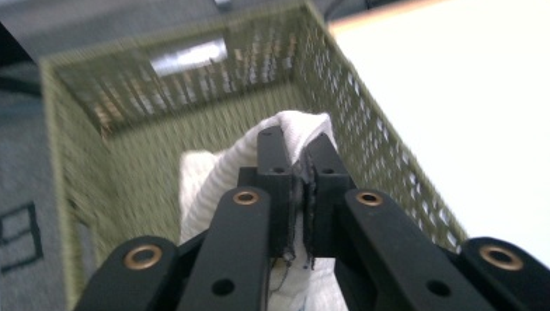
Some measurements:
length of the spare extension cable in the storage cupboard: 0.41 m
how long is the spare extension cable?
The spare extension cable is 0.41 m long.
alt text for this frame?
Black robot gripper holding a white cloth over a green basket.
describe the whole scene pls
Two black gripper fingers with brass-coloured pivots hold a bunched white cloth above an olive-green basket with slotted sides. A plain white surface is on the right, and grey flooring shows on the left. The background is a bit blurry.
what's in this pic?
A black gripper is pinching a white cloth over an olive-green plastic basket.
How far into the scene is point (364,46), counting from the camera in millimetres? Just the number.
448
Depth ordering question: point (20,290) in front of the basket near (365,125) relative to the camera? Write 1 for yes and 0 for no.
0
